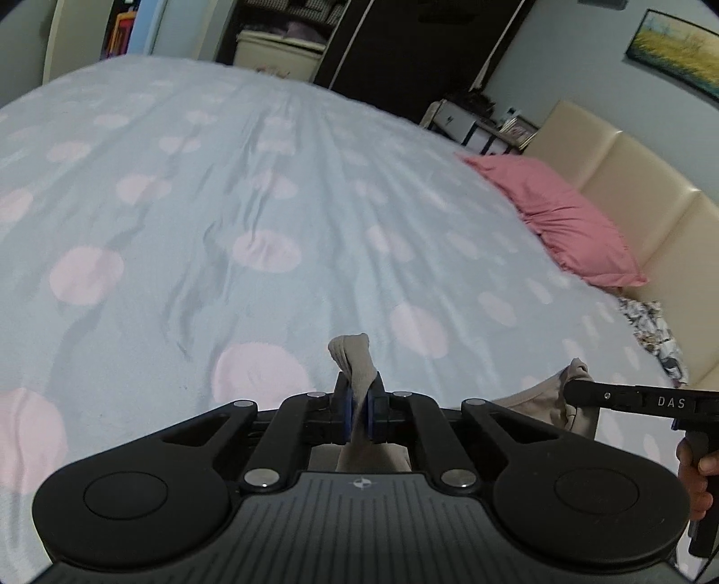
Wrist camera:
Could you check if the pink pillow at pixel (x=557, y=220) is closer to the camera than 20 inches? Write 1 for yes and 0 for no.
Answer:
0
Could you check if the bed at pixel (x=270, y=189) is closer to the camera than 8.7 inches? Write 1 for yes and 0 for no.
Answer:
0
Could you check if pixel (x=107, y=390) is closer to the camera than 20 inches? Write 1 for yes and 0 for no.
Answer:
1
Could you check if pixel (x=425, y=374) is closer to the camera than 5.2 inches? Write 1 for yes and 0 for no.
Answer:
0
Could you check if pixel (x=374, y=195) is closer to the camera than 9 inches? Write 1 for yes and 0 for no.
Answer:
0
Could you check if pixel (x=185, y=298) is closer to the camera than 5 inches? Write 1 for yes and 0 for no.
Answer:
0
